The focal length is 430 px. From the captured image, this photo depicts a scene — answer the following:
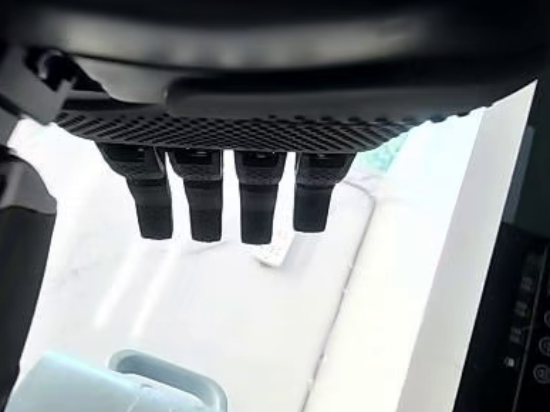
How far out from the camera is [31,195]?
0.217 feet

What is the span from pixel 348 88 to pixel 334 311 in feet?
1.784

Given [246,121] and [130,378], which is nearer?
[246,121]

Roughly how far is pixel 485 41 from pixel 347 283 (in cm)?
54.9

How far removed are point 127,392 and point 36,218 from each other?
88 mm

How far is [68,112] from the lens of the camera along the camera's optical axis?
0.250ft

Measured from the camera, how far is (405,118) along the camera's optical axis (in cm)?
7.0

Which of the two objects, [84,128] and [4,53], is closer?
[4,53]

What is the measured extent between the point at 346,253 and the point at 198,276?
0.692 ft

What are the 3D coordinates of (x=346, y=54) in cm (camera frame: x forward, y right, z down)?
(5.7, 0.9, -2.0)

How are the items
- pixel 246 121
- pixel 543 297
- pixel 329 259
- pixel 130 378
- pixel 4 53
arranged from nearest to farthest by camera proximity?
pixel 4 53, pixel 246 121, pixel 130 378, pixel 543 297, pixel 329 259

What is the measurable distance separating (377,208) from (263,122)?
0.511 meters

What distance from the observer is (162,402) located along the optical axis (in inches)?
5.26

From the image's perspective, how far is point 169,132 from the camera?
86 millimetres

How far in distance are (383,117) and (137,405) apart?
0.116 m

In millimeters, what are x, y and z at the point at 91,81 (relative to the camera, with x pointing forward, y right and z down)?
(68, -30, -20)

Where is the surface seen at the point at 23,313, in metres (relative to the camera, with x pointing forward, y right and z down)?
(0.070, -0.043, 0.018)

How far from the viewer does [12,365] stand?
0.070 meters

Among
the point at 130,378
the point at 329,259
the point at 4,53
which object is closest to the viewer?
the point at 4,53

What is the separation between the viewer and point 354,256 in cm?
59.2

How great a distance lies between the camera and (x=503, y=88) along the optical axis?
6.3 cm

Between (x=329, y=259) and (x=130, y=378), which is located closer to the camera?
(x=130, y=378)

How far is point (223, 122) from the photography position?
7.8 centimetres
